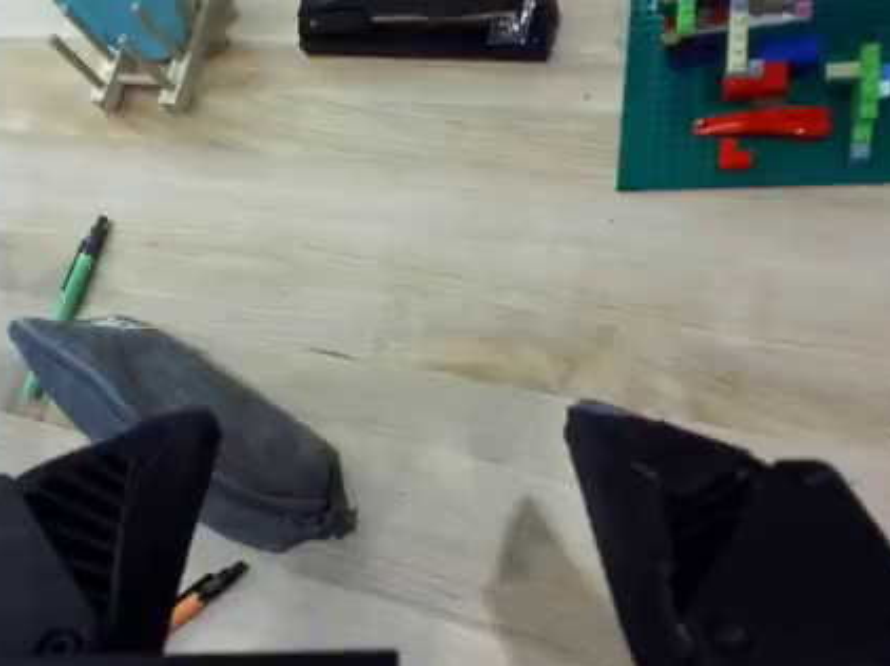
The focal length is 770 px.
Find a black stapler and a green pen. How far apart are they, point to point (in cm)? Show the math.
Black stapler: at (496, 30), depth ≈ 50.2 cm
Green pen: at (89, 249), depth ≈ 57.8 cm
Gap in the image plane ≈ 32.2 cm
Depth gap = 57.8 - 50.2 = 7.6 cm
Straight-line distance = √(gap in the image plane² + depth gap²) = √(32.2² + 7.6²) = 33.1 cm
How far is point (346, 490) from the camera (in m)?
0.466
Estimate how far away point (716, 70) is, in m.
0.456
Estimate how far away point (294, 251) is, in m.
0.526
